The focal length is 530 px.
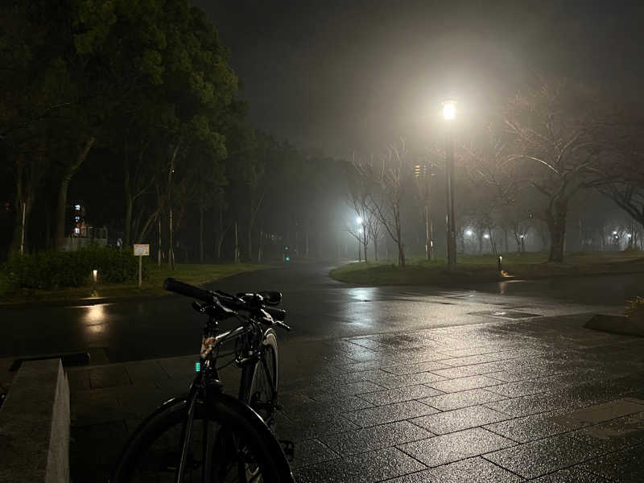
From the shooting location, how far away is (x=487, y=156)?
1287 inches

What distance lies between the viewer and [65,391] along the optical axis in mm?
4965

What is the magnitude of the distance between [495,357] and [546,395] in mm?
2042

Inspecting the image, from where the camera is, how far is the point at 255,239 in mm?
76875

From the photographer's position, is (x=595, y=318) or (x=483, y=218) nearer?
(x=595, y=318)

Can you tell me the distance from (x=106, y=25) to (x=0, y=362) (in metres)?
20.3

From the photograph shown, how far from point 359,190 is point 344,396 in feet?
133

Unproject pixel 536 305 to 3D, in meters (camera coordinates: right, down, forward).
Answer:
(6.05, 1.80, 14.91)

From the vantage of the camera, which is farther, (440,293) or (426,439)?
(440,293)

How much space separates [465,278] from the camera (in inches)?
1023

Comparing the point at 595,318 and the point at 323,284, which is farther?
the point at 323,284

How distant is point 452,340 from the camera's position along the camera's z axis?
9250mm

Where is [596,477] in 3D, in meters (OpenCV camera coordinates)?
(1.91, 1.64, 3.68)

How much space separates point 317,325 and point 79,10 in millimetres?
19094

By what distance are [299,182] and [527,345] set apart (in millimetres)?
60299

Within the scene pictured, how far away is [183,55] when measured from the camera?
88.9 feet

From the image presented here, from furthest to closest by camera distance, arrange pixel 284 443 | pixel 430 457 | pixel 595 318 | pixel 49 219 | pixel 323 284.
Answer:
pixel 49 219
pixel 323 284
pixel 595 318
pixel 430 457
pixel 284 443

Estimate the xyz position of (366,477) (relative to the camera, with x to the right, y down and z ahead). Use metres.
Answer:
(0.32, 1.68, 3.76)

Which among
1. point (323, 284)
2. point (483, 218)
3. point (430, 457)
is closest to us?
point (430, 457)

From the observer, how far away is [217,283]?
27.5m

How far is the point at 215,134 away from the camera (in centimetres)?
3238

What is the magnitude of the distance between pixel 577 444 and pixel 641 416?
116cm

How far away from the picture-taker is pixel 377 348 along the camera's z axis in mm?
8648
